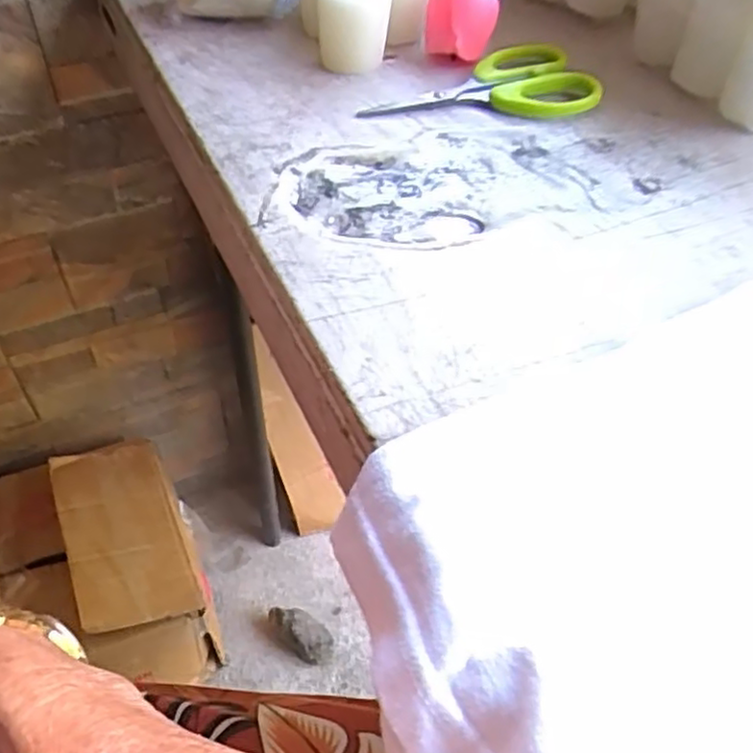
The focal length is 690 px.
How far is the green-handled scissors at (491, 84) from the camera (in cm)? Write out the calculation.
Edges: (359, 110), (590, 110)
Physical span parallel to the image plane ≈ 11.7 cm
Span in the image = 590 − 359 = 231 px
Depth = focal length × physical span / span in the image = 690 × 11.7 / 231 = 34.9 cm
